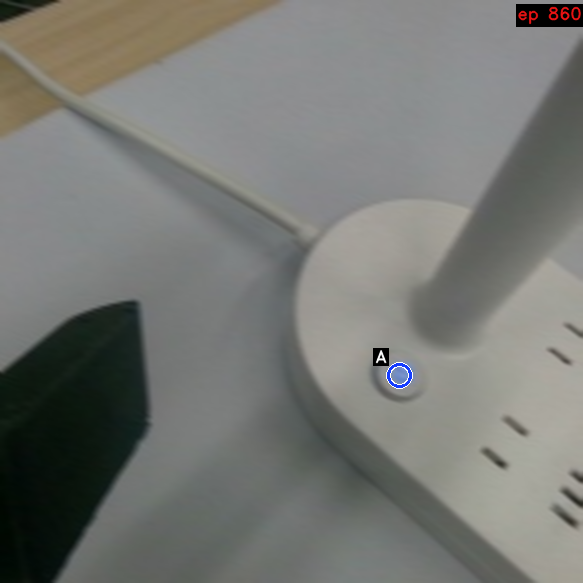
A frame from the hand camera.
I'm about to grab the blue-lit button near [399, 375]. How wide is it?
0.6 inches
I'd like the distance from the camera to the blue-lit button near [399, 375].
6.3 inches.
